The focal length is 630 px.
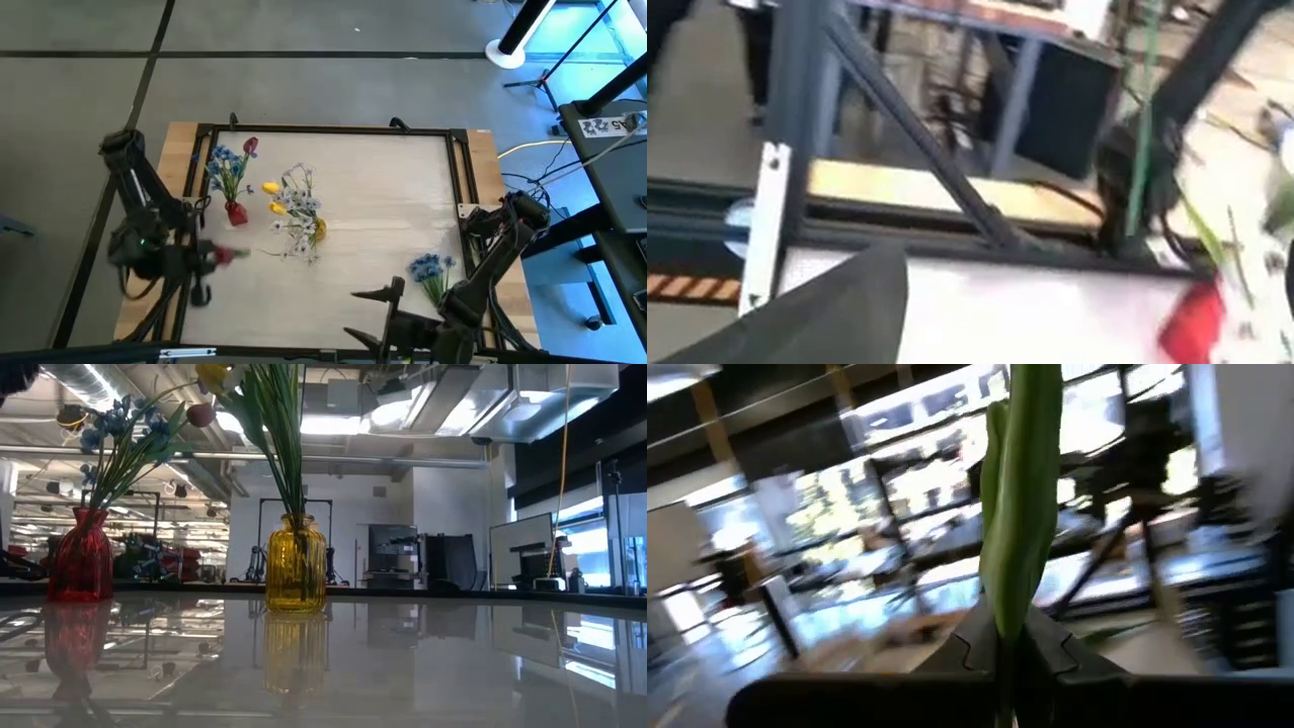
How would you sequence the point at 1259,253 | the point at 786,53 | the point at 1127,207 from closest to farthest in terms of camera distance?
1. the point at 1259,253
2. the point at 786,53
3. the point at 1127,207

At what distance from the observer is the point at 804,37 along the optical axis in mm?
543

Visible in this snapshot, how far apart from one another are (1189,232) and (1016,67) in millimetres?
1354

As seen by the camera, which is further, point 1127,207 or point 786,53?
point 1127,207

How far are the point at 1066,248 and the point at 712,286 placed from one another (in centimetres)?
36.5

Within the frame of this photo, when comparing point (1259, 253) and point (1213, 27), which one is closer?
point (1259, 253)

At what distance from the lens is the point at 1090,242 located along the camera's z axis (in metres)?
0.730

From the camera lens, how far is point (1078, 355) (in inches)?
22.75

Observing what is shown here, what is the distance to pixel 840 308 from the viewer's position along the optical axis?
8.0cm

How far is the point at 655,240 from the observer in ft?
2.064

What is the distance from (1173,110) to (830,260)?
1.215 feet

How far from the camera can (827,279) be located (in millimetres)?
88

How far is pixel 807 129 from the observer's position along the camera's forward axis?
1.919 feet

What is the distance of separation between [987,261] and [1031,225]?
8.3 cm

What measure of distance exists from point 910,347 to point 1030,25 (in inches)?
60.12

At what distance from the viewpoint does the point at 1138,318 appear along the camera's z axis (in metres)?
0.642

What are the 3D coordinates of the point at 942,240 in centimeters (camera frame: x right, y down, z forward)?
(-2.8, 6.2, 68.4)

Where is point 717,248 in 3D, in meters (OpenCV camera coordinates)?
(-0.237, 0.062, 0.629)

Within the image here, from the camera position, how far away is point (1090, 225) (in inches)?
29.24

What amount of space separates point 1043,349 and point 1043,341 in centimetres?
1.2

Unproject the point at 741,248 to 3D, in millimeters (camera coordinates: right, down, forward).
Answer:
(-213, 62, 621)

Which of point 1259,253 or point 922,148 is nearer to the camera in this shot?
point 1259,253

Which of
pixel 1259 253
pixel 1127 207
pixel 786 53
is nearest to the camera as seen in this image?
pixel 1259 253
